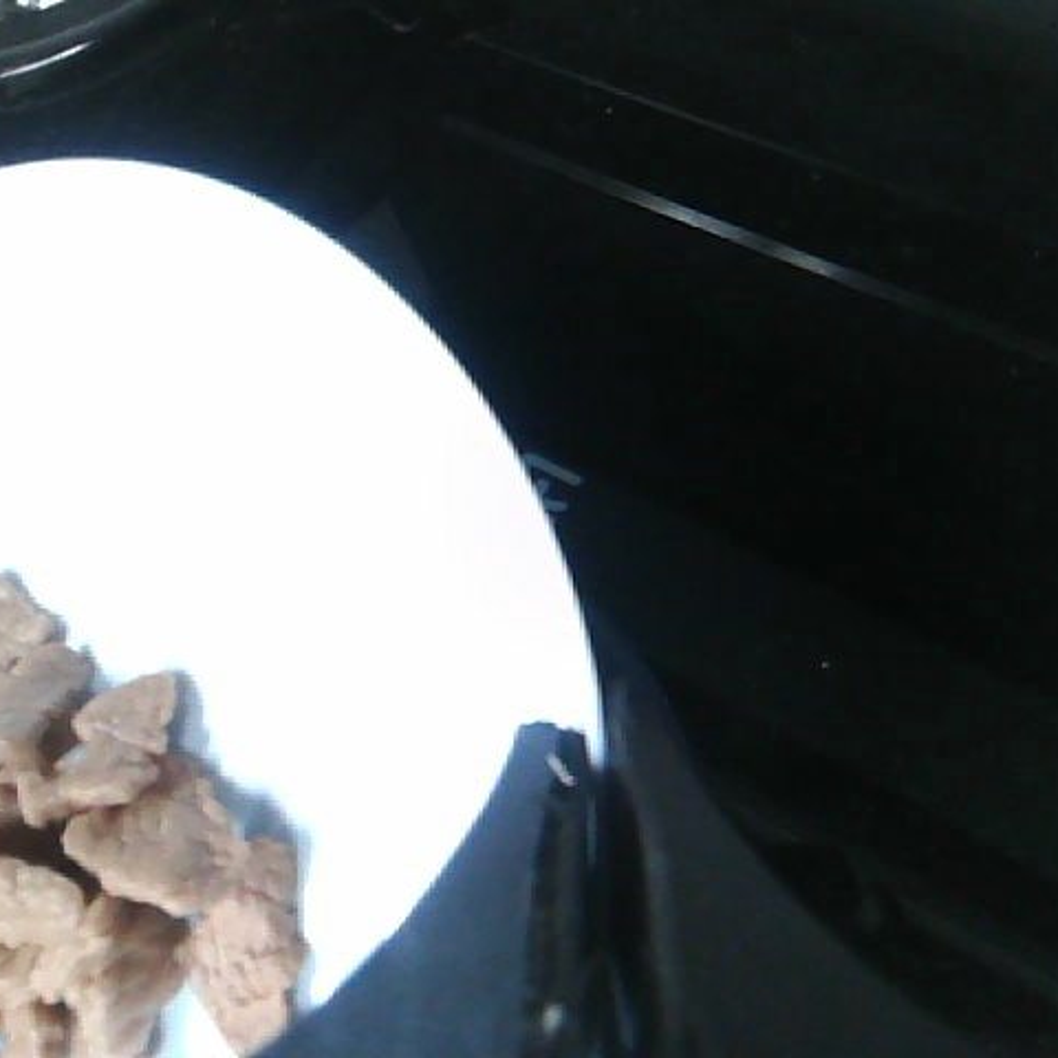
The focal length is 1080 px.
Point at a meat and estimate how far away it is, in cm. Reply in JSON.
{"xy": [166, 849], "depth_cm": 14.4}
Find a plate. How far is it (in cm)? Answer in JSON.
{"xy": [155, 406], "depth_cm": 15.0}
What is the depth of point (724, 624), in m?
0.198
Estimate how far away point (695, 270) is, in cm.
22.2
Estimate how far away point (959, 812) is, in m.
0.181
